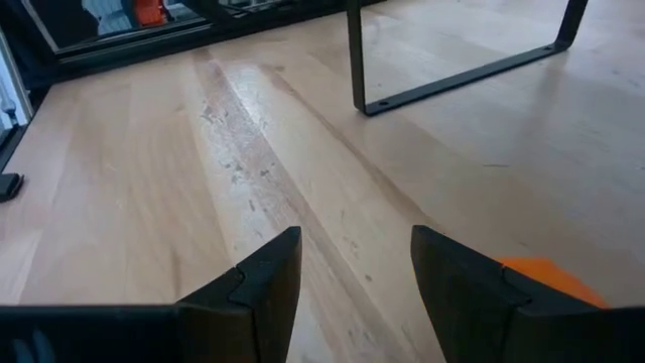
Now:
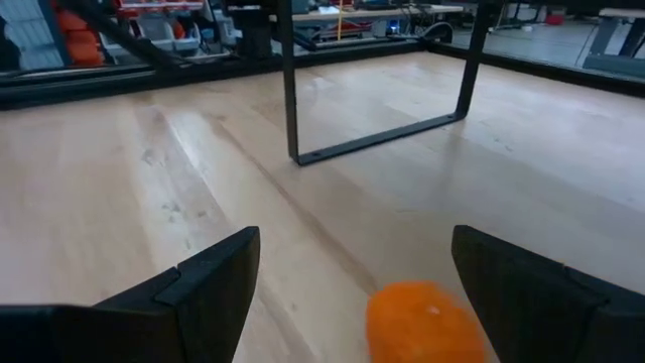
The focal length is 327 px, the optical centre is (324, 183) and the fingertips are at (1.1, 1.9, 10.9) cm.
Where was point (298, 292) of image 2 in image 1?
[371, 260]
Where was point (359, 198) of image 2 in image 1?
[436, 152]
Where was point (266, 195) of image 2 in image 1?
[331, 150]
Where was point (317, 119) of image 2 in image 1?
[383, 63]
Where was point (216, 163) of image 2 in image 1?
[276, 117]
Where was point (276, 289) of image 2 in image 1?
[345, 255]
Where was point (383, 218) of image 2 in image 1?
[466, 175]
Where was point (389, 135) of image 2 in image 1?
[470, 76]
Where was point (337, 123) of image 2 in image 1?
[406, 66]
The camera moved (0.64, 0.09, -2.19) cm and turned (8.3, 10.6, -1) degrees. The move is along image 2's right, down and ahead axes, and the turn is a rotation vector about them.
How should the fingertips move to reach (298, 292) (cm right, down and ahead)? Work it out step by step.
Same point in image 1: (371, 260)
Lens distortion: small
Without the rotation = (371, 260) rotated by (-8.3, -10.6, 1) degrees = (309, 312)
Parallax in y = 312 - 292 = 20 px
Pixels from centre = 312 - 183 = 129 px
Depth = (focal length * move down - pixels from centre * move ahead) / parallax = (327 * 0.09 - 129 * (-2.19)) / 20 = (29.43 - (-282.51)) / 20 = 311.94 / 20 = 15.6 cm
Right of the camera = (x - centre x) * depth / focal length = (298 - 324) * 15.6 / 327 = -1.2 cm
Down from the camera = (y - centre y) * depth / focal length = (292 - 183) * 15.6 / 327 = 5.2 cm
From the fingertips = (right, down, depth) - fingertips = (-1.2, 5.2, 15.6) - (1.1, 1.9, 10.9) = (-2.3, 3.3, 4.7) cm
Is that point where the fingertips would close? no
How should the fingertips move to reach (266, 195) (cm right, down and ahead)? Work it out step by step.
Same point in image 1: (331, 150)
Lens distortion: small
Without the rotation = (331, 150) rotated by (-8.3, -10.6, 1) degrees = (270, 197)
Parallax in x = 270 - 266 = 4 px, too small to triangulate
Estimated depth ~ 23.0 cm
Right of the camera = (x - centre x) * depth / focal length = (266 - 324) * 23.0 / 327 = -4.1 cm
Down from the camera = (y - centre y) * depth / focal length = (195 - 183) * 23.0 / 327 = 0.8 cm
From the fingertips = (right, down, depth) - fingertips = (-4.1, 0.8, 23.0) - (1.1, 1.9, 10.9) = (-5.2, -1.1, 12.1) cm
Is that point where the fingertips would close? no
